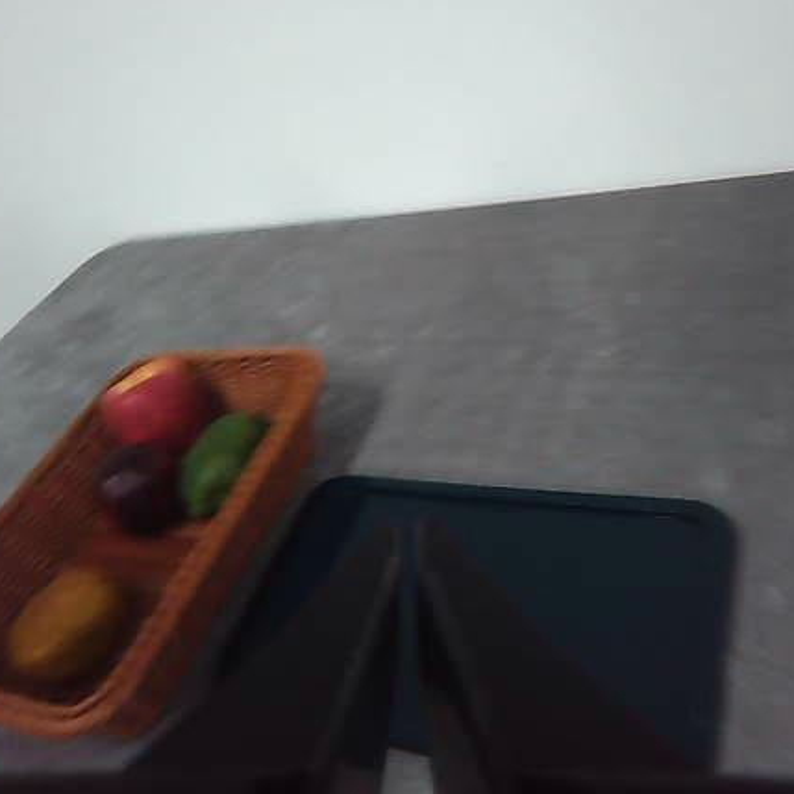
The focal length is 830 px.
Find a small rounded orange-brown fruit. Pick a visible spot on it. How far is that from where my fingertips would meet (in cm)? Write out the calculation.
Where the fingertips would meet: pixel (410, 548), depth ≈ 12.3 cm
Small rounded orange-brown fruit: pixel (67, 624), depth ≈ 47.8 cm
Forward = object depth − fingertip depth = 47.8 − 12.3 = 35.5 cm
Right of the fingertips ≈ -19.2 cm
Down from the fingertips ≈ 12.8 cm
Straight-line distance = √(forward² + right² + down²) = √(35.5² + (-19.2)² + 12.8²) = 42.3 cm
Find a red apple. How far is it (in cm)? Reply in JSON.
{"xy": [158, 402], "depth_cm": 59.3}
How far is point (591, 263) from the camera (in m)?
0.68
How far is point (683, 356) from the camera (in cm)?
56.0
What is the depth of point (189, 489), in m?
0.54
